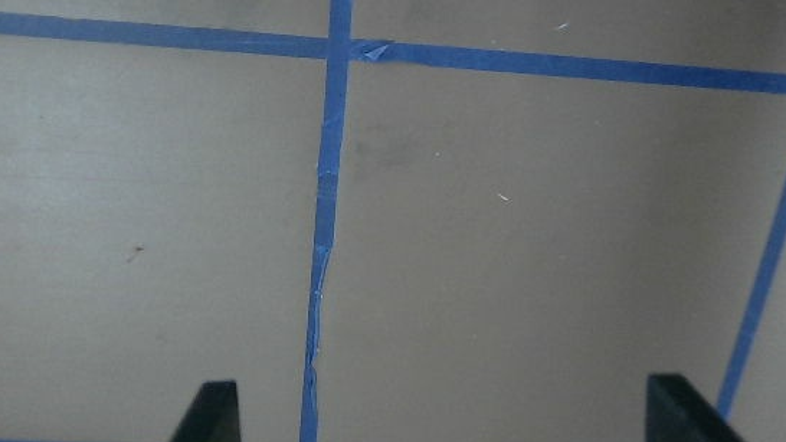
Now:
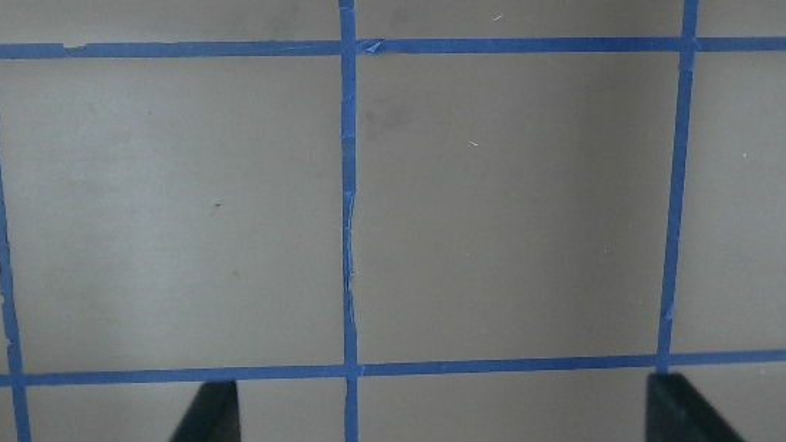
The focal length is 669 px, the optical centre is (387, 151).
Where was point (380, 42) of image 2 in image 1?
[386, 46]
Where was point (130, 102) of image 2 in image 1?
[11, 100]
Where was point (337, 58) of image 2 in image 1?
[321, 63]
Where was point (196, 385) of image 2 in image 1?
out of view
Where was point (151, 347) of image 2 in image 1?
[43, 417]
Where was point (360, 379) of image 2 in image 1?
out of view
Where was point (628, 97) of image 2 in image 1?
[726, 152]
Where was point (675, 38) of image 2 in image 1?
out of view
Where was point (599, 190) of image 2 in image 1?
[663, 270]
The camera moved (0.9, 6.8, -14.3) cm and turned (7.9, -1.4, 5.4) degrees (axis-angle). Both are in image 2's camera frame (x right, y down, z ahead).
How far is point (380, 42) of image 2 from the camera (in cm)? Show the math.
Same point in image 1: (386, 46)
Lens distortion: small
Without the rotation = (386, 46) rotated by (-7.9, 1.4, -5.4) degrees = (397, 139)
Shift in y = 139 − 42 = 97 px
Pixels from centre = 139 − 151 = -12 px
Depth = (focal length × move down − pixels from centre × move ahead) ÷ shift = (669 × 6.8 − (-12) × (-14.3)) ÷ 97 = (4549.2 − 171.6) ÷ 97 = 4377.6 ÷ 97 = 45.1 cm
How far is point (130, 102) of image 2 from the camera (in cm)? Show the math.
Same point in image 1: (11, 100)
Lens distortion: small
Without the rotation = (11, 100) rotated by (-7.9, 1.4, -5.4) degrees = (33, 227)
Shift in y = 227 − 102 = 125 px
Pixels from centre = 227 − 151 = 76 px
Depth = (focal length × move down − pixels from centre × move ahead) ÷ shift = (669 × 6.8 − 76 × (-14.3)) ÷ 125 = (4549.2 − (-1086.8)) ÷ 125 = 5636 ÷ 125 = 45.1 cm
